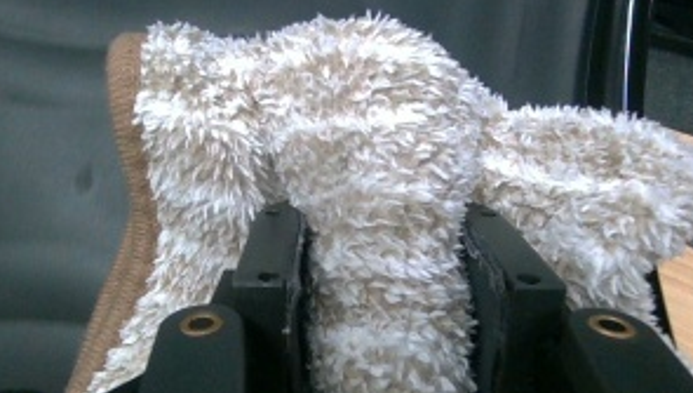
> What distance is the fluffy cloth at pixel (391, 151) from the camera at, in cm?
10.4 centimeters
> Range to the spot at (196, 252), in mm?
118 millimeters
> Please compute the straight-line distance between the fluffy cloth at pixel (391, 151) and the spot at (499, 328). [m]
0.041 meters
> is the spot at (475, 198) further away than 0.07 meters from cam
yes
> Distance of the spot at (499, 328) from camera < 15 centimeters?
yes
